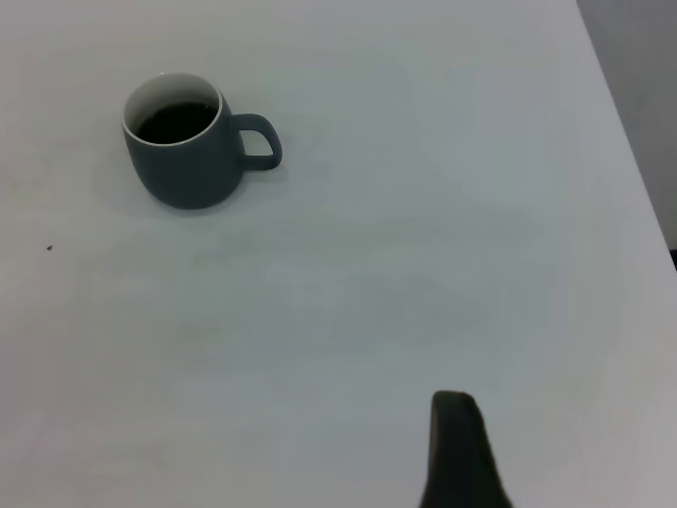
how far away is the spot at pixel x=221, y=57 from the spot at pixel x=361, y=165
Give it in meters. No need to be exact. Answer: 0.20 meters
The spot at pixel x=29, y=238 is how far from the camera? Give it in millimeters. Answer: 566 millimeters
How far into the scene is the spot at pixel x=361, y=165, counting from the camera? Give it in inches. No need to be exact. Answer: 24 inches
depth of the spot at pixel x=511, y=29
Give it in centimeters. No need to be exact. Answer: 69 centimeters
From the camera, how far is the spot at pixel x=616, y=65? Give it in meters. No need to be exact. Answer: 0.85 meters
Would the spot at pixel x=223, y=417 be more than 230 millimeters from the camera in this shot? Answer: Yes
